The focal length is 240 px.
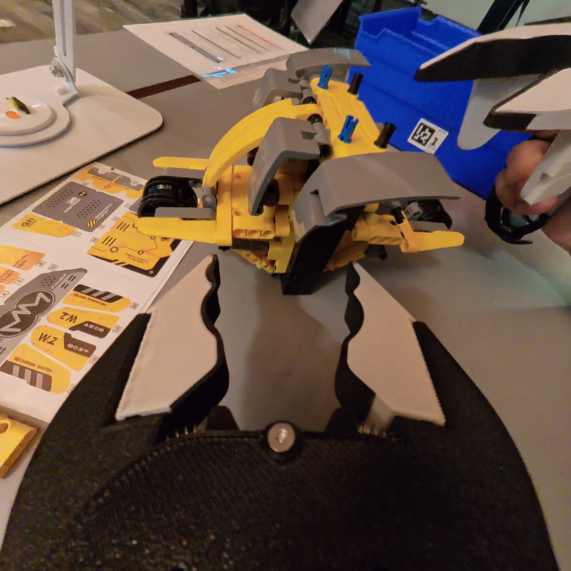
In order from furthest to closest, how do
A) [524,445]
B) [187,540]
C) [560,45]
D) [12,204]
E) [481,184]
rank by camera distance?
1. [481,184]
2. [12,204]
3. [524,445]
4. [560,45]
5. [187,540]

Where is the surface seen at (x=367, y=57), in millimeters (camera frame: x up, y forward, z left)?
(284, 299, -102)

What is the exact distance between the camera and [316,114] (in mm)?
103

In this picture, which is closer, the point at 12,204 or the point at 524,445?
the point at 524,445

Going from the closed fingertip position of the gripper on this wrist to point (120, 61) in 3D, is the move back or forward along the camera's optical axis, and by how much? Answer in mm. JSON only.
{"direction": "forward", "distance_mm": 176}

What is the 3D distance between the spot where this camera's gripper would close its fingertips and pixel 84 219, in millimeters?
175

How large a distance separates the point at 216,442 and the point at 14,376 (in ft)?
0.54

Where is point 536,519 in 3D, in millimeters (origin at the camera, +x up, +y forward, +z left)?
(-44, 45, -47)

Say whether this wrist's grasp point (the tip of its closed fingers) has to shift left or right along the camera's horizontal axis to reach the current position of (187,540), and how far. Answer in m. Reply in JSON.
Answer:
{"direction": "left", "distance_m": 0.016}

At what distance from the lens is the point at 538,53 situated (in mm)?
125

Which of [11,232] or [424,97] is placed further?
[424,97]

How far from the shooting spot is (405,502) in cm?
4.3

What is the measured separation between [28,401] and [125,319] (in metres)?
0.06

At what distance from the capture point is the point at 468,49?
4.78 inches

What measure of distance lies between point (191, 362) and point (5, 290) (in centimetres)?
17.9

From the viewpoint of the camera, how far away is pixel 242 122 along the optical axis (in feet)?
0.37

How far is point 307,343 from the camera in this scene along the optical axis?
0.586 feet

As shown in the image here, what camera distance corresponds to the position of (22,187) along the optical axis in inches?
7.71

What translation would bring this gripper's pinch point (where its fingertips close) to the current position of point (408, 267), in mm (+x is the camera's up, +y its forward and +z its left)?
(3, 85, -122)

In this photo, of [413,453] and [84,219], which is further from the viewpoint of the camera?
[84,219]

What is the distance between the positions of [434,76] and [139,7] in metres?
3.62

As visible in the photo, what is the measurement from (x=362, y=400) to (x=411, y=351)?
0.02 metres

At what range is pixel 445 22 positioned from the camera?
37.1 cm

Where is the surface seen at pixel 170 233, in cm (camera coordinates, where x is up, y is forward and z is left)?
(2.6, 11.9, 5.7)

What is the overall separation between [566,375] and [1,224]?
474mm

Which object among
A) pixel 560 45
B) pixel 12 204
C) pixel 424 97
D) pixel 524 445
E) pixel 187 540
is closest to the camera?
pixel 187 540

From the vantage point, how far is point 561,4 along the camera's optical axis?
3615mm
